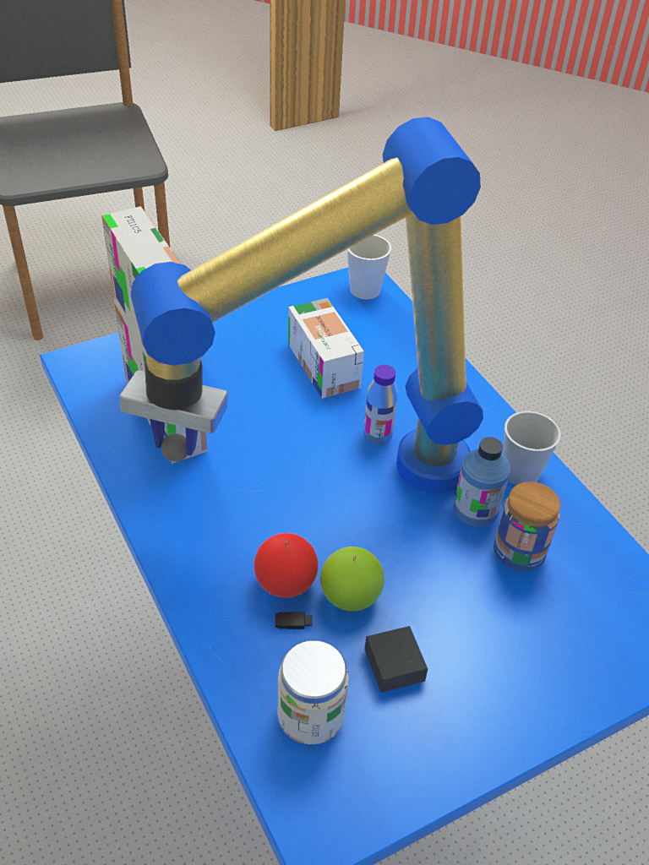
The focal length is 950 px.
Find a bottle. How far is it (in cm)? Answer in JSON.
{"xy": [482, 483], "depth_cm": 123.0}
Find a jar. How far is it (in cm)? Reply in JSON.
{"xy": [526, 526], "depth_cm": 117.7}
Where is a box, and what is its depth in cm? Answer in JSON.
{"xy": [324, 347], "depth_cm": 142.2}
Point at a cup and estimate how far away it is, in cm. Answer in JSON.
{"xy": [531, 437], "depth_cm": 135.1}
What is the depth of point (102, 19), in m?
2.497
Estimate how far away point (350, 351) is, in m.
1.418
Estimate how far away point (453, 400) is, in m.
1.217
